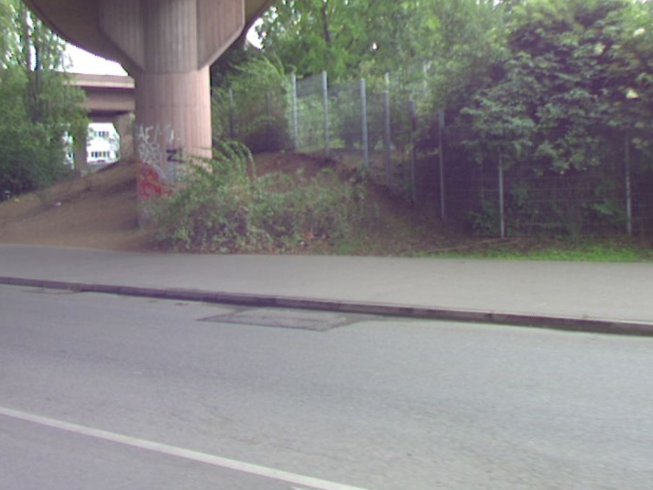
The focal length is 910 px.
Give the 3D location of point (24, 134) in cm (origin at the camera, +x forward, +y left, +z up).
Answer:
(3700, 1260, 446)

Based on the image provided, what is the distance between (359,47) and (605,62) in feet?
121

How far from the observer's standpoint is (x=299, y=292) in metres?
12.4

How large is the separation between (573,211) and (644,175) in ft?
4.15

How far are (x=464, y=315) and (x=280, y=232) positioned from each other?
354 inches

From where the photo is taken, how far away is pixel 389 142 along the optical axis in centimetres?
2054

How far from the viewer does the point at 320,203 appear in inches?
765

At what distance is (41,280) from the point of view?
15.3 meters

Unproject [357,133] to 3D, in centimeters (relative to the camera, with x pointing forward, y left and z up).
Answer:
(2462, -81, 293)

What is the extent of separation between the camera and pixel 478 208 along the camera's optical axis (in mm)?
17260

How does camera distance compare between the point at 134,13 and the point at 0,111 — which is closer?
the point at 134,13

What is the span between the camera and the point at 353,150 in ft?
83.2

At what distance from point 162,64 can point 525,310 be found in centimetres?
1452

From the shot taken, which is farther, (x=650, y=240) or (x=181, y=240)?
(x=181, y=240)

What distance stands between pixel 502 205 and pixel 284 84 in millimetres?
12295

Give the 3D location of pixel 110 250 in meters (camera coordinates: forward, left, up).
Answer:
(20.85, 5.02, -0.13)

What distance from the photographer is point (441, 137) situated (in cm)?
1827

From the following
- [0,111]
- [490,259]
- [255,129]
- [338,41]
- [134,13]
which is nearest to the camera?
[490,259]

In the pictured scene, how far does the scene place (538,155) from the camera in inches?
652

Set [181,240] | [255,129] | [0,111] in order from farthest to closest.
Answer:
1. [0,111]
2. [255,129]
3. [181,240]

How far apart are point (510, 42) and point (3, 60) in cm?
6225

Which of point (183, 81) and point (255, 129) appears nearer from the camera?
point (183, 81)

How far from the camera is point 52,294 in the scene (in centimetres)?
1406
